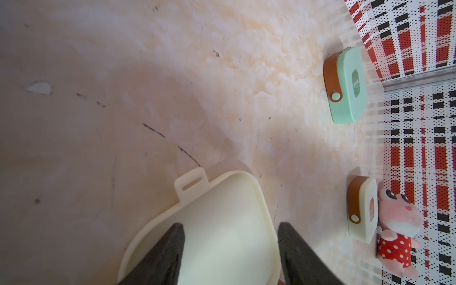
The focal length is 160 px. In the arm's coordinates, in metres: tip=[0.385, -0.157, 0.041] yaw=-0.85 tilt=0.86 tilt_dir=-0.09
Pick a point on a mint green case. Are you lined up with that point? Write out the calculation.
Mint green case: at (347, 110)
Spot straight below the gripper: (208, 218)
Gap right in the picture ≈ 0.228 m
Gap up in the picture ≈ 0.105 m
Picture right, in the arm's axes = (cos(yaw), sin(yaw)) = (cos(-0.85), sin(-0.85)) = (0.660, -0.751)
Picture up, in the arm's axes = (-sin(yaw), cos(yaw)) = (0.751, 0.660)
Move = gap right × picture right + gap up × picture up = 0.228 × (0.660, -0.751) + 0.105 × (0.751, 0.660) = (0.229, -0.102) m
Goal = tip + move = (0.385, -0.157) + (0.229, -0.102) = (0.614, -0.259) m
Length of the move = √(0.229² + (-0.102)²) = 0.251 m
Lined up (within 0.02 m)? 0.251 ≥ 0.02, so no
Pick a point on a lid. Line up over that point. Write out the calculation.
Lid: at (230, 253)
Spot straight below the gripper: (208, 218)
Gap right in the picture ≈ 0.020 m
Gap up in the picture ≈ -0.028 m
Picture right, in the arm's axes = (cos(yaw), sin(yaw)) = (cos(-0.85), sin(-0.85)) = (0.660, -0.751)
Picture up, in the arm's axes = (-sin(yaw), cos(yaw)) = (0.751, 0.660)
Move = gap right × picture right + gap up × picture up = 0.020 × (0.660, -0.751) + (-0.028) × (0.751, 0.660) = (-0.008, -0.034) m
Goal = tip + move = (0.385, -0.157) + (-0.008, -0.034) = (0.377, -0.191) m
Length of the move = √((-0.008)² + (-0.034)²) = 0.035 m
Lined up before moving (within 0.02 m)? 0.035 ≥ 0.02, so no
